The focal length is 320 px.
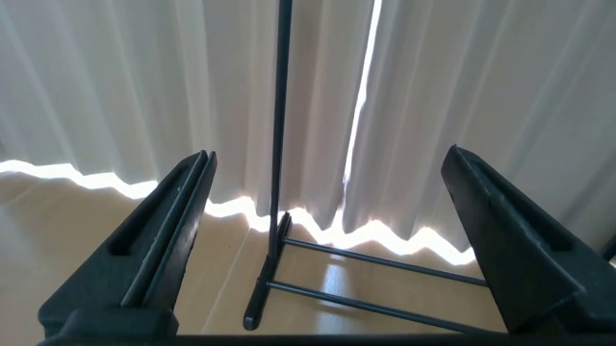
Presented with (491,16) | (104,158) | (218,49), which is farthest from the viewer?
(104,158)

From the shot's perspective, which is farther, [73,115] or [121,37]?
[73,115]

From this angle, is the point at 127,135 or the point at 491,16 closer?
the point at 491,16

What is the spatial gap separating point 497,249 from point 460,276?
3.029 ft

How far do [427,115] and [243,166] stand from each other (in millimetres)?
571

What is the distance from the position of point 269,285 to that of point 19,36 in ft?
3.365

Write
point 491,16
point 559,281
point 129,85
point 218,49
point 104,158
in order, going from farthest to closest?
point 104,158 → point 129,85 → point 218,49 → point 491,16 → point 559,281

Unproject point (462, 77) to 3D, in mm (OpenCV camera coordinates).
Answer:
(362, -224, 719)

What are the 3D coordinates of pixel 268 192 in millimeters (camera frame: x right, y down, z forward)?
(-126, 62, 1049)

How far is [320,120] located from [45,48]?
848 mm

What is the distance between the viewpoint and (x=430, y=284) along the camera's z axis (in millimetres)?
938

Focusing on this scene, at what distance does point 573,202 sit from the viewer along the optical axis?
80.1 centimetres

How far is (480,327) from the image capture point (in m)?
0.837

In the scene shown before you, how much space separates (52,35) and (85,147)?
0.411 m

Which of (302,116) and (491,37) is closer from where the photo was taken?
(491,37)

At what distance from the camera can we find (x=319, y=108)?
2.813 ft

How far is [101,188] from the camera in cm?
119.9

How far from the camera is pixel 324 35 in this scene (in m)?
0.742

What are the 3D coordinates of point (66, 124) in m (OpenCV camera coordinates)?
(-0.844, -0.177, 1.096)

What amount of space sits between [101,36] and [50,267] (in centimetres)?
69.7

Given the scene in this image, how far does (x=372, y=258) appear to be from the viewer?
39.13 inches

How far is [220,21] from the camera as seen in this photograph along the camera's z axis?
0.774 m

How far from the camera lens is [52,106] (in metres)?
1.047
